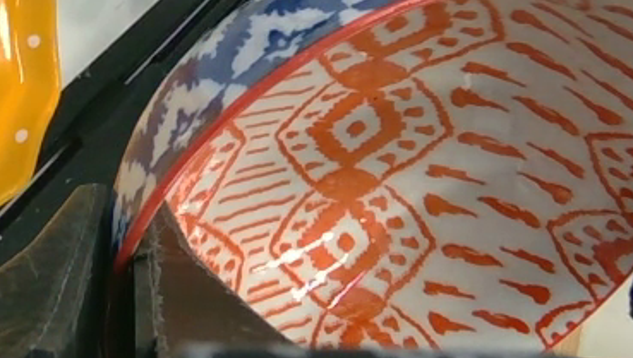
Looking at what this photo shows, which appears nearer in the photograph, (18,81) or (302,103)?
(302,103)

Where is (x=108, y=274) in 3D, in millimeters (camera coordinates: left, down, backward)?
(31, 14, -108)

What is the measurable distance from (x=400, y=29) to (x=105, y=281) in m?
0.085

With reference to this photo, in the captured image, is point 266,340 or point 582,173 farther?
point 582,173

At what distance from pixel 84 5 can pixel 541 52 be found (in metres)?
0.346

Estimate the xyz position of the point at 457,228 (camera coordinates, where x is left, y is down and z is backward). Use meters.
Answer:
(-0.032, 0.011, -0.188)

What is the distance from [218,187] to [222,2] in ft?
1.368

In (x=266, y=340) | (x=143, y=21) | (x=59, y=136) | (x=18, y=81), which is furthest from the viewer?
(x=143, y=21)

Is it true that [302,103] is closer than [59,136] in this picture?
Yes

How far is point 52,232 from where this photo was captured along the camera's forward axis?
11.1 centimetres

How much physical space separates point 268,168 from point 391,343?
5.1 cm

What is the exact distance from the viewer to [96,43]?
1.457 ft

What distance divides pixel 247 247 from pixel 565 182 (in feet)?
0.230

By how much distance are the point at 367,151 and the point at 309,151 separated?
0.014 metres

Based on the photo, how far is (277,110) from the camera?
0.166m

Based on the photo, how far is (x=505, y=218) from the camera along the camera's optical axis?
18.4cm

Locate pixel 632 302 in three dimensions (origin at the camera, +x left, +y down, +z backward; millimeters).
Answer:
(-53, 21, -145)

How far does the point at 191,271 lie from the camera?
0.323 ft

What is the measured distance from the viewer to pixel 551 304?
182 mm

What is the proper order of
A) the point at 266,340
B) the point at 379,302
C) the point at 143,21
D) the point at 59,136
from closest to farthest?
the point at 266,340 → the point at 379,302 → the point at 59,136 → the point at 143,21

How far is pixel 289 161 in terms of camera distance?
176 millimetres

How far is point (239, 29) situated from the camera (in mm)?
112

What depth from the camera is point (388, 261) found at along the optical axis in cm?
19.1
